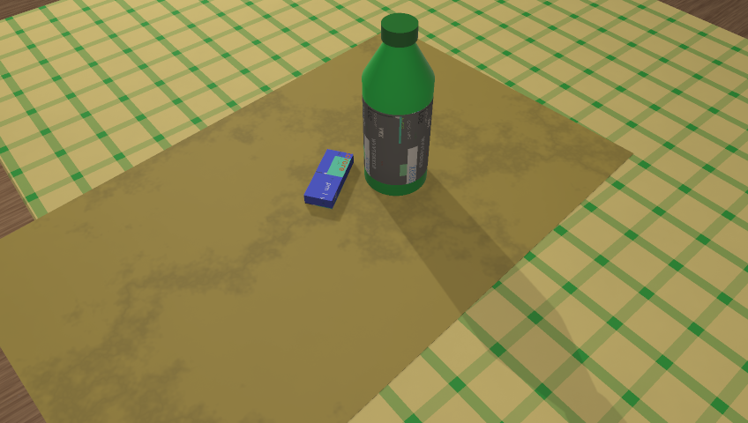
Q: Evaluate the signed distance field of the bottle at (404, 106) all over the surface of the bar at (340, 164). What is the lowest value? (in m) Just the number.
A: 0.014
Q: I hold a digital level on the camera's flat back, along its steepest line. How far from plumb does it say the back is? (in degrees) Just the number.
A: 48
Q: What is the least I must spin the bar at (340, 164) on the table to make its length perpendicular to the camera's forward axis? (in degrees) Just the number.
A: 74
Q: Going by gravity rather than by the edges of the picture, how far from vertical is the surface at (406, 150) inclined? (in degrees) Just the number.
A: 0
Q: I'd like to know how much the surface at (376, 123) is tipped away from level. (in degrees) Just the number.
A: 90
